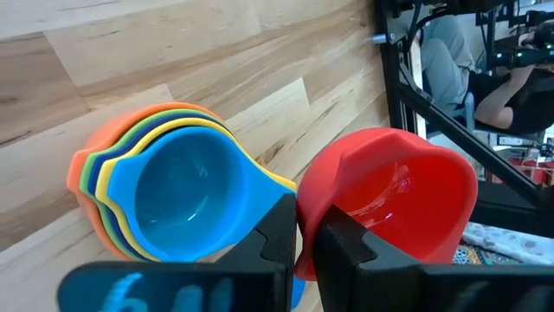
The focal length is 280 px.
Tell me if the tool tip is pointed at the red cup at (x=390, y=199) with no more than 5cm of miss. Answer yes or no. yes
